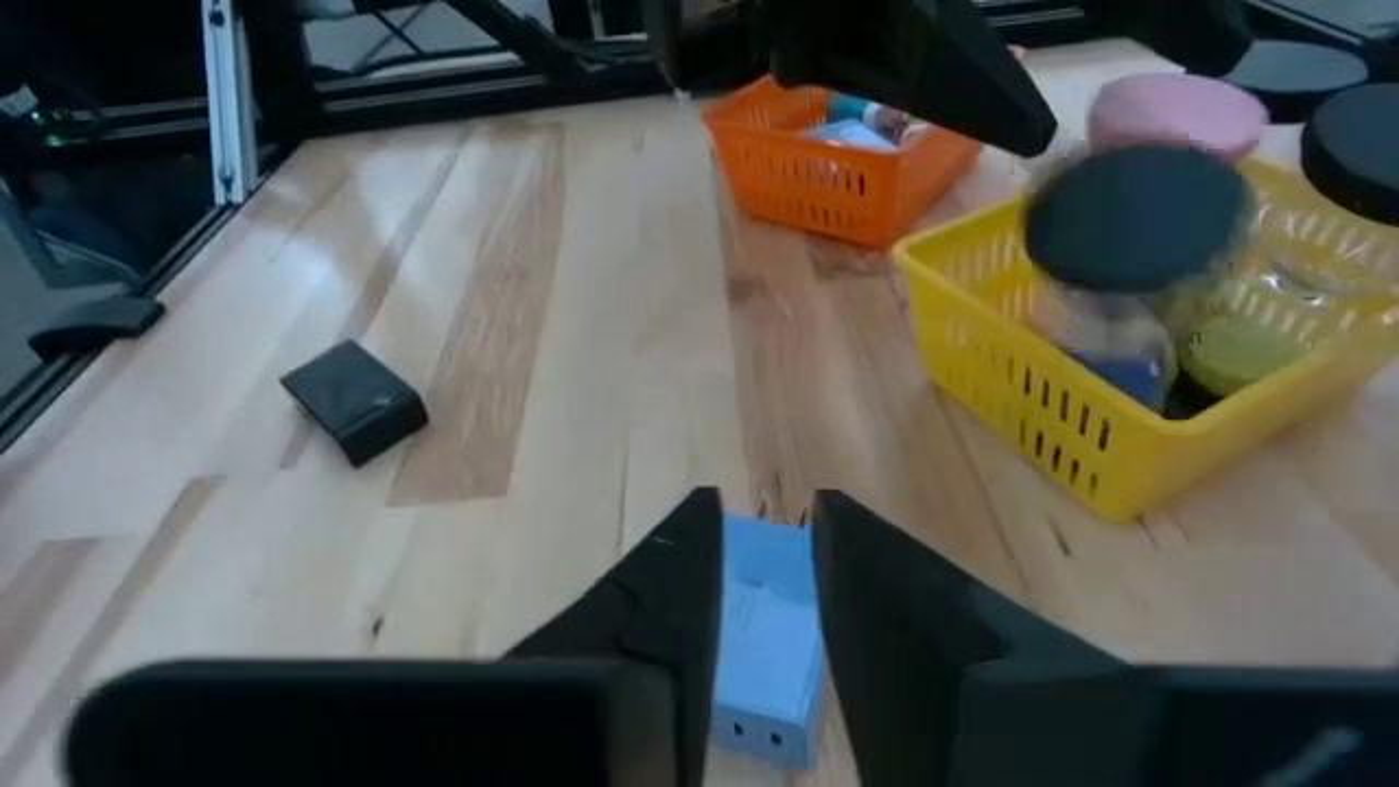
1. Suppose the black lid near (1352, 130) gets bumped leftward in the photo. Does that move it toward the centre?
yes
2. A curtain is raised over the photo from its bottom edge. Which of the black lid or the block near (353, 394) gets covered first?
the block
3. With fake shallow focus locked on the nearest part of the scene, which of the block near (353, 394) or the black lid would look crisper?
the black lid
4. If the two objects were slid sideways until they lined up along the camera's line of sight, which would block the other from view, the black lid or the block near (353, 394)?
the black lid
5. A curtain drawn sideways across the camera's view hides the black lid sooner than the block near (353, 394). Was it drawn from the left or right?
right
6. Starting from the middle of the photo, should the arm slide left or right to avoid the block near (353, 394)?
right
